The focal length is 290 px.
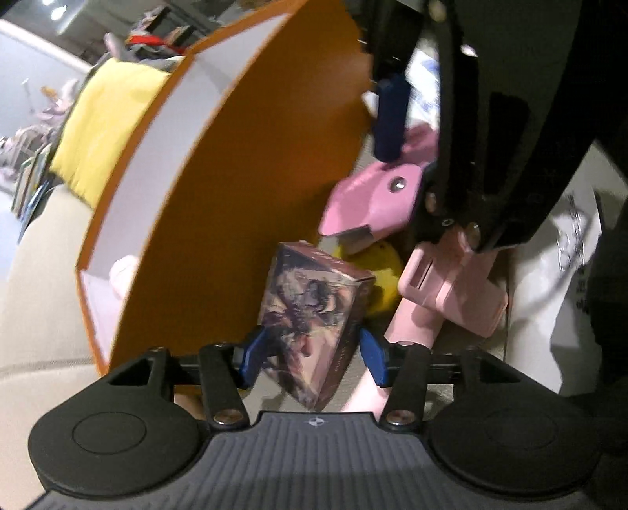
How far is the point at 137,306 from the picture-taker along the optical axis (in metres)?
0.128

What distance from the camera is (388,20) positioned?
0.261 feet

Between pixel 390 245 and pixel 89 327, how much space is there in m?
0.224

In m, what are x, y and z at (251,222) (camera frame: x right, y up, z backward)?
(-0.036, 0.024, -0.164)

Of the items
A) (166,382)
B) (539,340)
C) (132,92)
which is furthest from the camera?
(132,92)

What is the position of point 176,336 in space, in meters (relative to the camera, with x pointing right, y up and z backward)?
(-0.078, -0.040, -0.150)

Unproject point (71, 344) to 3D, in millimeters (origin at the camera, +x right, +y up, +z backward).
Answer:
(-341, -111, -297)

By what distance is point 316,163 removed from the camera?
18.5 centimetres

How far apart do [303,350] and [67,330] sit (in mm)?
397

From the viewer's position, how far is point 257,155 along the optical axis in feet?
0.499

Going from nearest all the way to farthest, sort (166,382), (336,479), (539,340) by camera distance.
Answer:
(336,479), (166,382), (539,340)

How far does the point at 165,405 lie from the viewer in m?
0.059

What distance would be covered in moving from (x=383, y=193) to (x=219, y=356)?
9.9cm

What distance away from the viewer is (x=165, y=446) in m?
0.045

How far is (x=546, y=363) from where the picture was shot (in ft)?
0.331

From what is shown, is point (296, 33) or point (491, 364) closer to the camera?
point (491, 364)

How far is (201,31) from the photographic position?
1.651 m

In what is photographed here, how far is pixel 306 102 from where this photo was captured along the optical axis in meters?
0.162

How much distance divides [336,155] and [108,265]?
271 millimetres

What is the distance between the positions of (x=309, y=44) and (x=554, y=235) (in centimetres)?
17.9

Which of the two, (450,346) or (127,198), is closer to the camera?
(450,346)

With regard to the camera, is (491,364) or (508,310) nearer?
(491,364)
